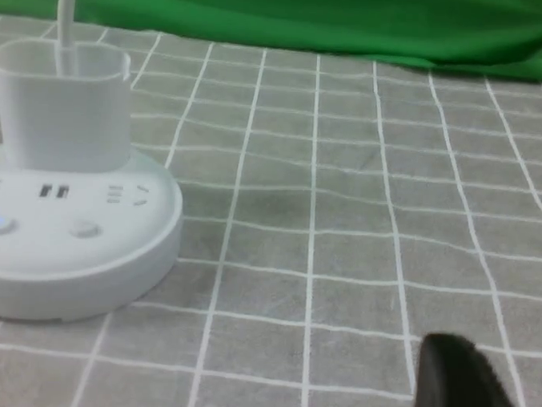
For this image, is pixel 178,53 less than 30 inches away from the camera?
yes
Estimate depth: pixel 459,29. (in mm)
About 651 millimetres from the camera.
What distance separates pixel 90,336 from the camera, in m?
Around 0.338 metres.
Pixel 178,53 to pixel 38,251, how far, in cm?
~32.3 centimetres
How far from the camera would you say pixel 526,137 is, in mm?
Roughly 563 millimetres.
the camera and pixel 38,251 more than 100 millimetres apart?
yes
